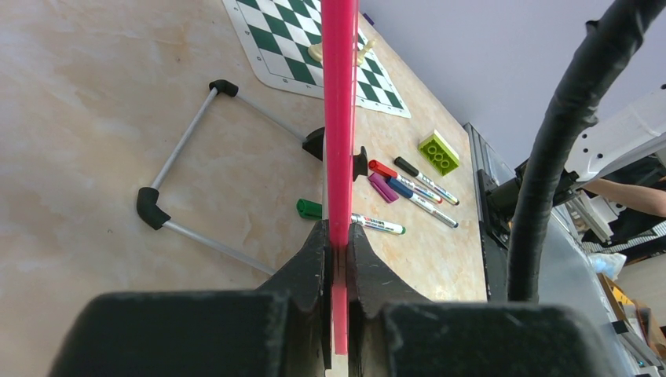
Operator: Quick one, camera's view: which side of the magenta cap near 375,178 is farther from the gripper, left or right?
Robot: right
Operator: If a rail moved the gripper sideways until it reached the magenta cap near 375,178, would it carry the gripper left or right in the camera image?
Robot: right
